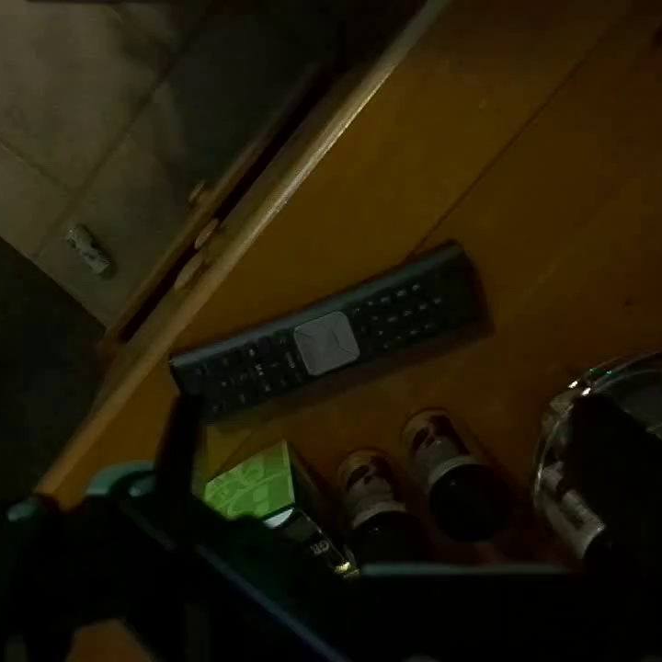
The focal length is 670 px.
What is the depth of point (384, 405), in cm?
45.3
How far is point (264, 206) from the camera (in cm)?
41.6
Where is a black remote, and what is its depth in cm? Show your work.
Pixel: (324, 339)
Endpoints: (316, 303), (342, 368)
Apparent span = sqrt((342 - 316)**2 + (368 - 303)**2) = 70 px
Actual span ~ 4.3 cm
Distance = focal length * actual span / apparent span = 670 * 4.3 / 70 = 41.2 cm
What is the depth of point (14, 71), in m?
1.199
